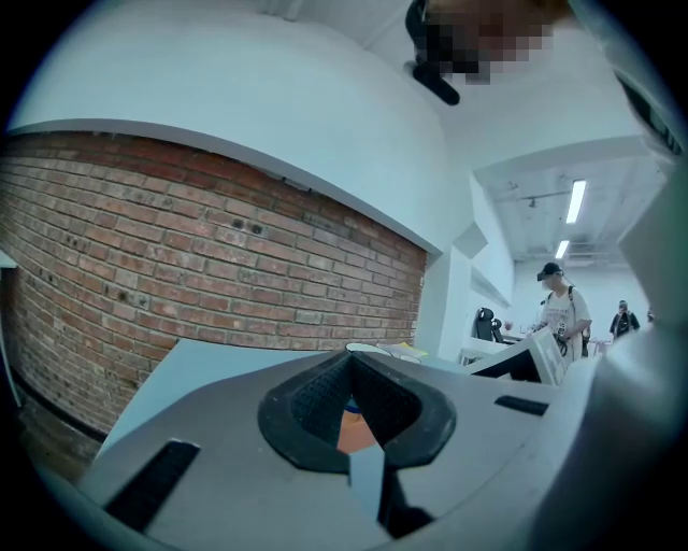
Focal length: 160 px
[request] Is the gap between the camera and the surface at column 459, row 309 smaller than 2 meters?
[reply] yes
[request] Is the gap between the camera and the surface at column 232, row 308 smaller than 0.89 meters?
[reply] yes
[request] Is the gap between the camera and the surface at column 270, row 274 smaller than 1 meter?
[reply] yes
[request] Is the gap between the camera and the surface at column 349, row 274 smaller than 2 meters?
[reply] yes
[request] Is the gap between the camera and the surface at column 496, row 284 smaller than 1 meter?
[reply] no
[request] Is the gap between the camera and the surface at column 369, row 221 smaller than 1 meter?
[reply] yes
